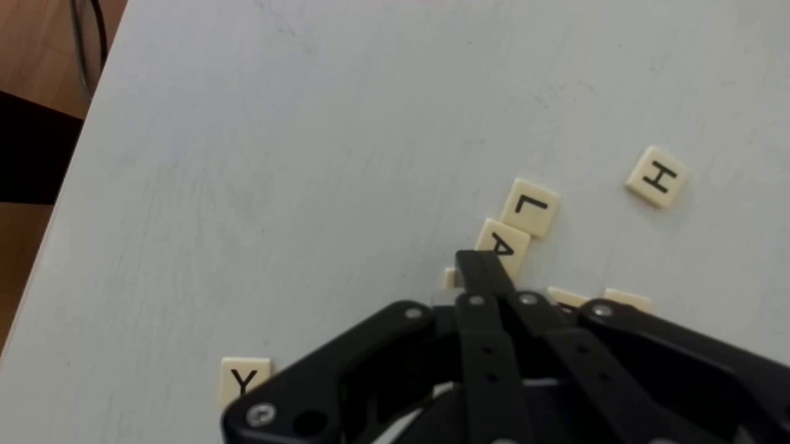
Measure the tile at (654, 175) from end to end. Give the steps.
Physical size ≈ 2.0 cm
Edge pixels: (637, 164), (679, 191)
Size in the image = √((679 − 637)² + (191 − 164)²) = 50 px
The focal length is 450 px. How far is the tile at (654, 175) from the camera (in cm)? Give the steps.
Distance from the camera = focal length × physical size / size in the image = 450 × 2.0 / 50 = 18.0 cm
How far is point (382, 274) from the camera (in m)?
0.179
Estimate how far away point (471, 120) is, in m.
0.180
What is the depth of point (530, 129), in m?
0.180
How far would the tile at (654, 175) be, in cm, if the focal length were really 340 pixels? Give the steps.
Distance from the camera = focal length × physical size / size in the image = 340 × 2.0 / 50 = 13.6 cm
